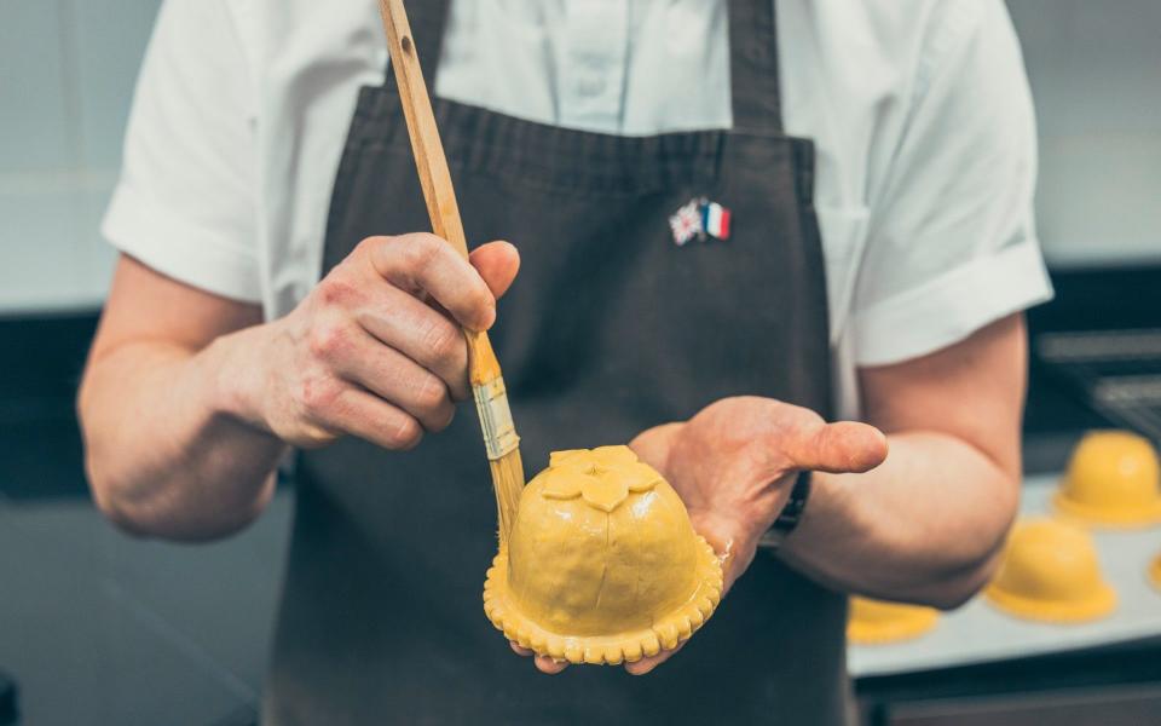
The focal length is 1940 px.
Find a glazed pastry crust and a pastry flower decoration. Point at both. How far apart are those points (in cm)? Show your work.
Glazed pastry crust: pixel (610, 643), depth ≈ 89.6 cm
Pastry flower decoration: pixel (599, 476), depth ≈ 91.0 cm
Gap in the image plane ≈ 7.6 cm
Depth gap = 91.0 − 89.6 = 1.4 cm
Total distance = √(gap in the image plane² + depth gap²) = √(7.6² + 1.4²) = 7.7 cm
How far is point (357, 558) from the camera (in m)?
1.118
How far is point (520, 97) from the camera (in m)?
1.112
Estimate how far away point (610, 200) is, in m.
1.088
